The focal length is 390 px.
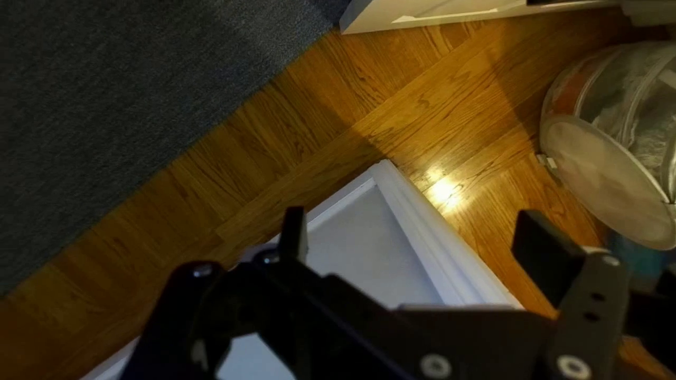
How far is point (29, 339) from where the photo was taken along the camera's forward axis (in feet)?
4.32

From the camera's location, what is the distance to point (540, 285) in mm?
142

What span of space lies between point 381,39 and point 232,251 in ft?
2.65

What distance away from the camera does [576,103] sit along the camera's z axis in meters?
1.04

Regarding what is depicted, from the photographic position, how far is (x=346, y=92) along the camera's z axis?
3.776 feet

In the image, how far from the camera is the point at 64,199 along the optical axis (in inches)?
46.21

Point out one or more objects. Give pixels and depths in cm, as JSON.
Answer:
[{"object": "grey rug", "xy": [131, 105], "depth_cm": 110.4}]

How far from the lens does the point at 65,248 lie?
122.4cm

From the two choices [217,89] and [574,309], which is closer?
[574,309]

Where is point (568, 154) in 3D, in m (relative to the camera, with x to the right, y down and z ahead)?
(0.632, -0.100, 1.078)

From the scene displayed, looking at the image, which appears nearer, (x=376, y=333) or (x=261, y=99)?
(x=376, y=333)

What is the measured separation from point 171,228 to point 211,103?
0.42 metres

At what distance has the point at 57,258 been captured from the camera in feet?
4.04

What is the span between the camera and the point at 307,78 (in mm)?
1128

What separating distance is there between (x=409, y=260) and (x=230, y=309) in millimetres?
604

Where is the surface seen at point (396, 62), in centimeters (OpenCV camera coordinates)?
(16.5, -37.9, 113.8)

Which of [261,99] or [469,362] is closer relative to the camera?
[469,362]

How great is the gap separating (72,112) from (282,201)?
0.64m
